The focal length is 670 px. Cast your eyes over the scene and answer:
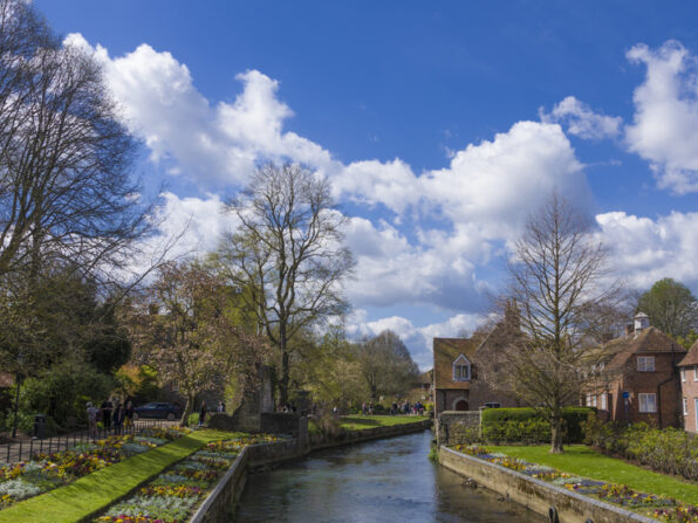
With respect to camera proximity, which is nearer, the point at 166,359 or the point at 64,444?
the point at 64,444

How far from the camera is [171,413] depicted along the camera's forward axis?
54728 mm

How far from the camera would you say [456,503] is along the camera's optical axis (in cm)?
2730

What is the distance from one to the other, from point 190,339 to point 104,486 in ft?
67.9

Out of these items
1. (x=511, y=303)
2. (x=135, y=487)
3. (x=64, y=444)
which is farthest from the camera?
(x=511, y=303)

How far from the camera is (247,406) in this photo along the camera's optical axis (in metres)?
46.0

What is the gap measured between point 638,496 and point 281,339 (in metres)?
31.1

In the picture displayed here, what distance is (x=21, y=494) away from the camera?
16.5m

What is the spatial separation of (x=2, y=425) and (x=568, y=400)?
29.0m

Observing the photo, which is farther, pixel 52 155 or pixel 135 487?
pixel 52 155

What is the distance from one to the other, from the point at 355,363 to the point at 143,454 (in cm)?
3733

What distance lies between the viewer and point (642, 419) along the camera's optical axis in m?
46.8

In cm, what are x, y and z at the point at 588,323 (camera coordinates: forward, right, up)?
(3590, 1296, -339)

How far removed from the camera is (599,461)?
30.0 meters

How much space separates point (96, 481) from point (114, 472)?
6.44ft

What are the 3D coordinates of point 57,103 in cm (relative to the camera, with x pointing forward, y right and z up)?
(3108, -1303, 704)

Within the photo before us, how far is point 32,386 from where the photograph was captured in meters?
35.9

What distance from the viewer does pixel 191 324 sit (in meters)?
41.5

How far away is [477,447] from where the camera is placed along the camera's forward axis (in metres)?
38.1

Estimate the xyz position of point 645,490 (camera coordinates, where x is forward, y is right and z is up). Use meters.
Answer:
(21.55, 9.78, -7.57)

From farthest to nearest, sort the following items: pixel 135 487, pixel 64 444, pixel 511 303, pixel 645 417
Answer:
pixel 645 417 > pixel 511 303 > pixel 64 444 > pixel 135 487

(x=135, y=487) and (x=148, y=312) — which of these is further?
(x=148, y=312)

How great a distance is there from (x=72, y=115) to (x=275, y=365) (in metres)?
23.6
